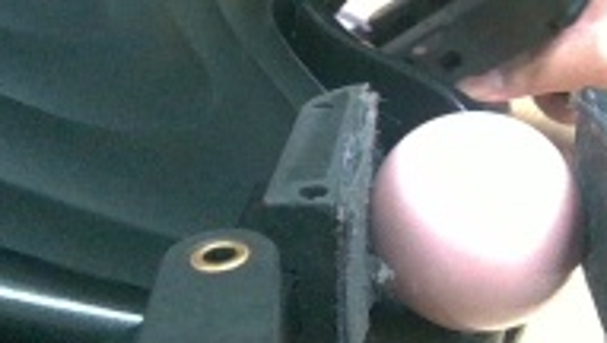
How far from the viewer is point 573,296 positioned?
26.4cm

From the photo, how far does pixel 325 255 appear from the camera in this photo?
0.078 meters

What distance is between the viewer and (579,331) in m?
0.251

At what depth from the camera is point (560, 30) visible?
0.830 ft

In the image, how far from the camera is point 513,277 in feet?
0.300
